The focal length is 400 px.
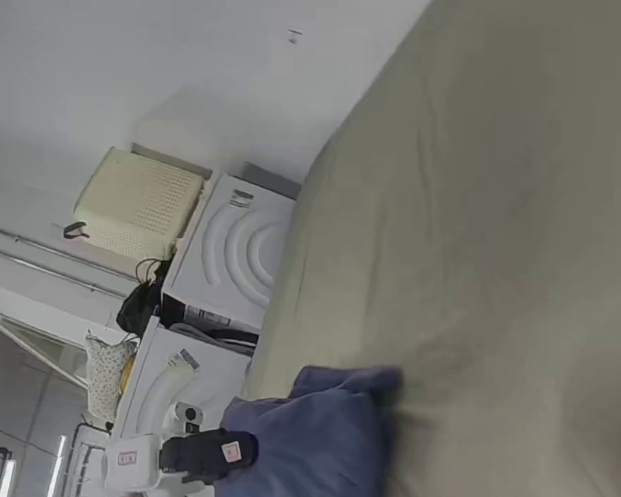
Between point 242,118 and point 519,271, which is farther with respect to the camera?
point 242,118

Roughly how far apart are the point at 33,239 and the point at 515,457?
2500 millimetres

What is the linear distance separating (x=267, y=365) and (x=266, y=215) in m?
0.74

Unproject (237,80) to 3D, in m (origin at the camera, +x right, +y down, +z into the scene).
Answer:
(-0.249, -0.583, 1.295)

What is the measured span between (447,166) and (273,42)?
3.235ft

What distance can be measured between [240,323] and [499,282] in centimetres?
110.5

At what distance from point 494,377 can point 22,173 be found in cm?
261.6

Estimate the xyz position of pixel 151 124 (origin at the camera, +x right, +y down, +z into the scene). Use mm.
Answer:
(-649, -537, 1545)

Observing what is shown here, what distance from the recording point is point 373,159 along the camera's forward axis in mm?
658

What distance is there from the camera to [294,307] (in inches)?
31.60

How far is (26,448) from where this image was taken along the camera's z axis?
3.54 metres

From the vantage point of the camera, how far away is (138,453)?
0.38 meters

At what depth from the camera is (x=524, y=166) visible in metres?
0.25

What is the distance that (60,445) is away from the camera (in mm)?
3709

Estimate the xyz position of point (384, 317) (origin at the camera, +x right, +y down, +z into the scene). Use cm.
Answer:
(7.2, 6.6, 37.7)

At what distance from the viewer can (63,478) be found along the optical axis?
3.52m

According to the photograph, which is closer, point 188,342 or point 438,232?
point 438,232

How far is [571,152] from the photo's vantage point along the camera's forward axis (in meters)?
0.21

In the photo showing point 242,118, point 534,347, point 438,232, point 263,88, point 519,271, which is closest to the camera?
point 534,347

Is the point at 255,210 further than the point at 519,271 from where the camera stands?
Yes

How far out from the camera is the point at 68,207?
2.13 meters

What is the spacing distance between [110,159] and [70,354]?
3145mm

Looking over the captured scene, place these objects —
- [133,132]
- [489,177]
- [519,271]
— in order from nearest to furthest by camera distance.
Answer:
[519,271], [489,177], [133,132]
